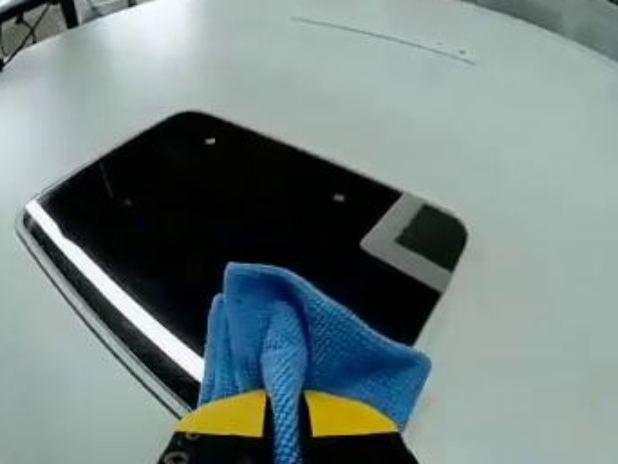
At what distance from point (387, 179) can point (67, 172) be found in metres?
0.220

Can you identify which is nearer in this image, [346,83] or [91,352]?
[91,352]

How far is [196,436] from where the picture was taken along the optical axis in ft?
0.260

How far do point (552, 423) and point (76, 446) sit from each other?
0.622 feet

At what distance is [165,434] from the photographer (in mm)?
117

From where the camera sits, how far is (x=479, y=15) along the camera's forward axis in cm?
72.7

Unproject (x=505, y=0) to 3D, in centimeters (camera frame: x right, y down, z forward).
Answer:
(57.9, -63.8, 82.1)

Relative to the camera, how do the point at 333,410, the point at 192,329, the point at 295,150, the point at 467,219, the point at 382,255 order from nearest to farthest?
the point at 333,410 < the point at 192,329 < the point at 382,255 < the point at 467,219 < the point at 295,150

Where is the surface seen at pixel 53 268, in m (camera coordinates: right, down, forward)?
(-0.131, 0.020, 0.162)

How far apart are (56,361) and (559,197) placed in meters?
0.315

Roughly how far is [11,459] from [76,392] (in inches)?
1.74

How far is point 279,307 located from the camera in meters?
0.129

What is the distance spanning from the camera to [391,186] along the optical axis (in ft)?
0.708

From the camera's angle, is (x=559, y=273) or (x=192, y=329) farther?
(x=559, y=273)

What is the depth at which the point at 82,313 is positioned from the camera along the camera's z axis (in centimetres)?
14.6

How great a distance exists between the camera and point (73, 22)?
2.488ft

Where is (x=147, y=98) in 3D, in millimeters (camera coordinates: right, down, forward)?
(-147, -124, 311)

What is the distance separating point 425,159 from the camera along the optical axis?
0.814 feet

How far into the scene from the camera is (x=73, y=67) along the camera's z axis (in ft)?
1.314

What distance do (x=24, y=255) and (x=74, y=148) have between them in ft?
0.375

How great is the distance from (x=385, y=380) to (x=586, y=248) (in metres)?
0.172

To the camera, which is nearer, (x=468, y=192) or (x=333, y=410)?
(x=333, y=410)

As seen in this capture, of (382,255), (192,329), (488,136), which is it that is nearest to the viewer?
(192,329)
